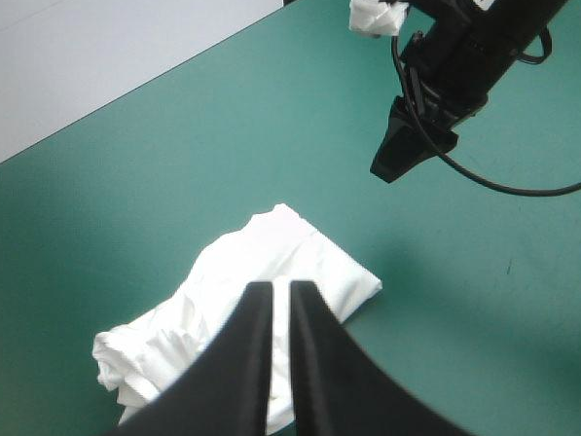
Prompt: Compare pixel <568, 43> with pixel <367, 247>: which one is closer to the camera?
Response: Pixel <367, 247>

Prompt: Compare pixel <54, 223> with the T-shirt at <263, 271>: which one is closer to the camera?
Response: The T-shirt at <263, 271>

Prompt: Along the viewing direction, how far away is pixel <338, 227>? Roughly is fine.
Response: Approximately 22 inches

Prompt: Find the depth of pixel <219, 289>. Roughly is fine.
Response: Approximately 19 inches

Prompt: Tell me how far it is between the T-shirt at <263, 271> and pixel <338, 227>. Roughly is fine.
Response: Approximately 4 inches

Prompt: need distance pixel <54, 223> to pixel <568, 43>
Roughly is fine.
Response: Approximately 28 inches

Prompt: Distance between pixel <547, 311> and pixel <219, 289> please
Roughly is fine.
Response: Approximately 13 inches

